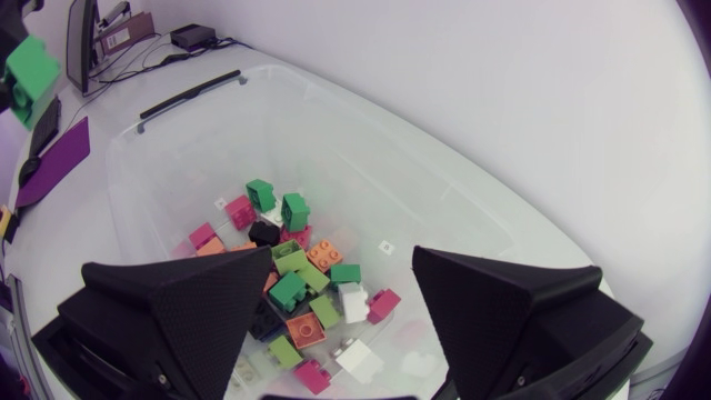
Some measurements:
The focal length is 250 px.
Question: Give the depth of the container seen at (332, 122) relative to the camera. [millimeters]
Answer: 214

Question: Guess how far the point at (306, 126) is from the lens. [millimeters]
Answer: 239

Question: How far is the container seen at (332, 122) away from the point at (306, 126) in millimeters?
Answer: 37

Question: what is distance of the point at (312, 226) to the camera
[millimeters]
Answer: 313

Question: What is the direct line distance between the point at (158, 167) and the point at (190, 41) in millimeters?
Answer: 744

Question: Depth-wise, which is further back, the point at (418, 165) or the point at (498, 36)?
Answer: point at (498, 36)

